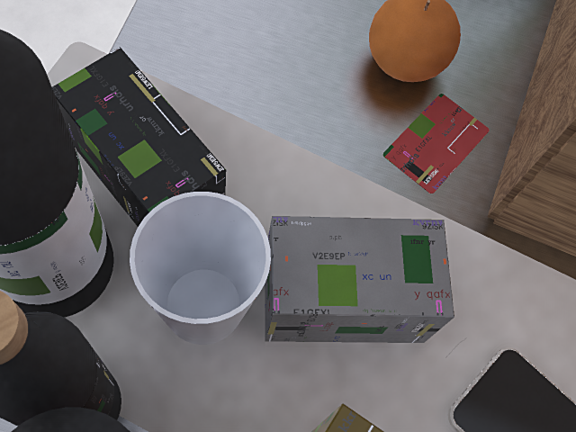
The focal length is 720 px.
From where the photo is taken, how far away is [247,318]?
54.3 cm

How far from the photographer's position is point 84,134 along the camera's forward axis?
509mm

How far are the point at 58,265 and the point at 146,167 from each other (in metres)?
0.097

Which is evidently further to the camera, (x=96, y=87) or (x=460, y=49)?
(x=460, y=49)

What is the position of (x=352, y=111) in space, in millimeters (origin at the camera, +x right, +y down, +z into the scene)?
(56, -91, 623)

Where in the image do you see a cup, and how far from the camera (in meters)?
(200, 264), 0.542 meters

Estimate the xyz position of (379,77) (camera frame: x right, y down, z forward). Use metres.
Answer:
(0.081, -0.123, 0.639)

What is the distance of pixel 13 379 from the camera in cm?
33.2

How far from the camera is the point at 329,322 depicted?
48.7cm

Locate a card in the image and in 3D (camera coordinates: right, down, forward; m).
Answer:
[436, 143], at (0.127, -0.062, 0.617)

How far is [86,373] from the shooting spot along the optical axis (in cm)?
37.9

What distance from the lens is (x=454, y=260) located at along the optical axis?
577mm

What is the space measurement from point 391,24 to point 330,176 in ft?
0.436

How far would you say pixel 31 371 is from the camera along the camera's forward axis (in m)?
0.335

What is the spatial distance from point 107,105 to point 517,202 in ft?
1.033

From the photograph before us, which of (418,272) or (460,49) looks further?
(460,49)

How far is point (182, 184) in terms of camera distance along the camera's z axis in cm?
49.8

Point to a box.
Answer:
[134, 137]

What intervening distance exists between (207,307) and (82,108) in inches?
6.77
